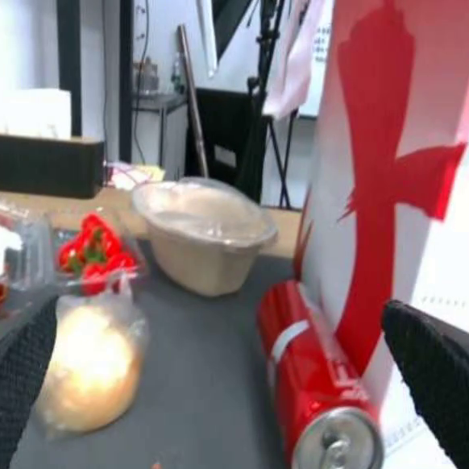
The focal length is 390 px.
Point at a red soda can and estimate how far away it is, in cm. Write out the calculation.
Location: (327, 416)
Opposite edges: (274, 402), (361, 382)
Size in the image = √((361 − 274)² + (402 − 382)²) = 89 px
Physical size ≈ 5.5 cm
Depth = focal length × physical size ÷ size in the image = 390 × 5.5 ÷ 89 = 24.1 cm
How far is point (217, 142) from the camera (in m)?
2.71
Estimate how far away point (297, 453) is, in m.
0.23
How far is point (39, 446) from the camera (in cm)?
25.6
